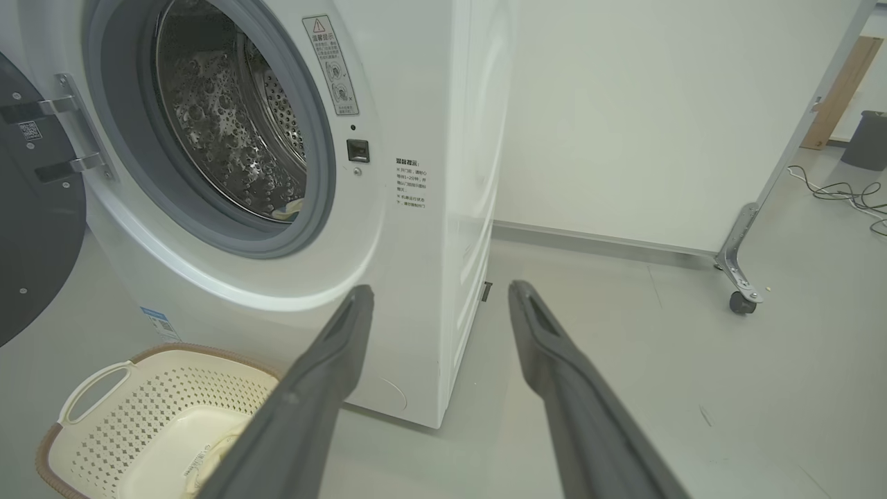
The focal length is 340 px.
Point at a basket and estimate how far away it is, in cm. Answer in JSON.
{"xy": [121, 452], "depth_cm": 49.9}
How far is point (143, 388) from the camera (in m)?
0.528
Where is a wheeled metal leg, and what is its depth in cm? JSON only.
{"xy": [746, 299], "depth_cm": 80.4}
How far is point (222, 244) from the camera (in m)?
0.472
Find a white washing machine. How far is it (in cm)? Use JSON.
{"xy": [251, 210], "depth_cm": 52.8}
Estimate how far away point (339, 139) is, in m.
0.331
